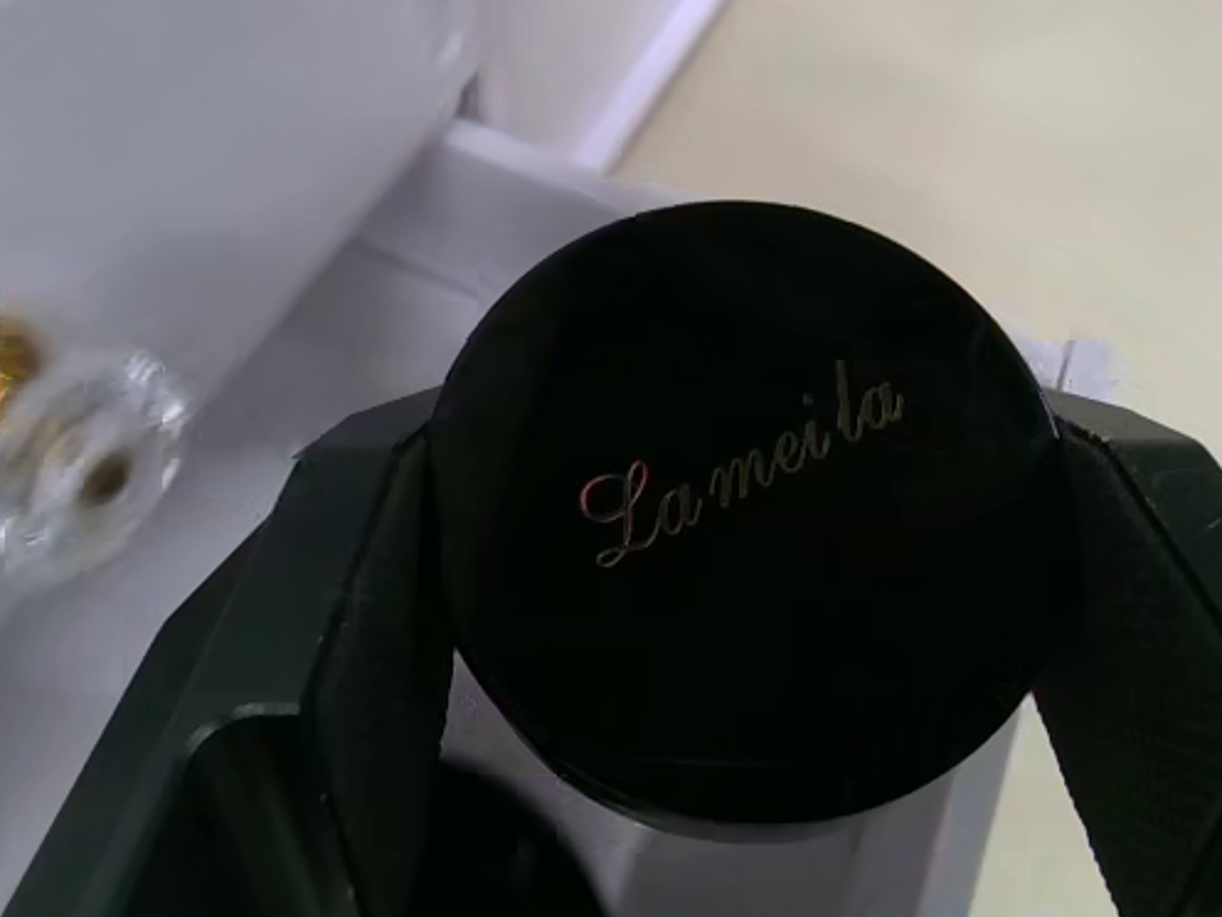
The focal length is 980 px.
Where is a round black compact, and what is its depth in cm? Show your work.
Pixel: (752, 494)
Opposite edges: (712, 202), (793, 825)
Size in the image = √((793 − 712)² + (825 − 202)²) = 628 px
Real size ≈ 4.9 cm
Distance from the camera = focal length × real size / size in the image = 980 × 4.9 / 628 = 7.6 cm
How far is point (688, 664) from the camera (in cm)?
7.2
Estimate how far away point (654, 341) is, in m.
0.08
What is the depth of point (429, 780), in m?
0.08
